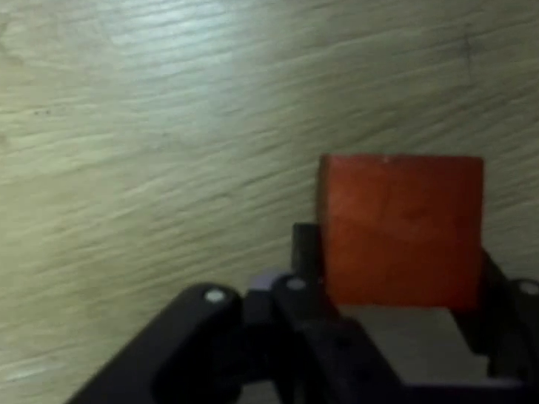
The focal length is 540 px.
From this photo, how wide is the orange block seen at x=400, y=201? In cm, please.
4cm
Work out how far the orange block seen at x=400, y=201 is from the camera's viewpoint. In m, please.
0.14m
